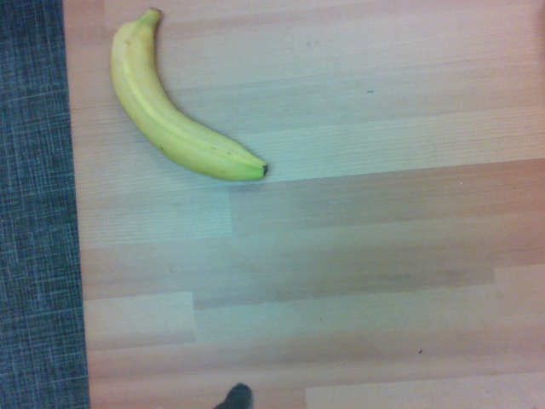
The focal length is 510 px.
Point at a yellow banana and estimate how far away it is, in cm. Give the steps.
Pixel: (175, 129)
Edges: (119, 28), (225, 180)
Apparent size = √((225 - 119)² + (180 - 28)²) = 185 px
Real size ≈ 15.5 cm
Distance = focal length × real size / apparent size = 510 × 15.5 / 185 = 42.7 cm
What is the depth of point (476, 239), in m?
0.42
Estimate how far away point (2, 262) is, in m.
0.92
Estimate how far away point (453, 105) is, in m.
0.42
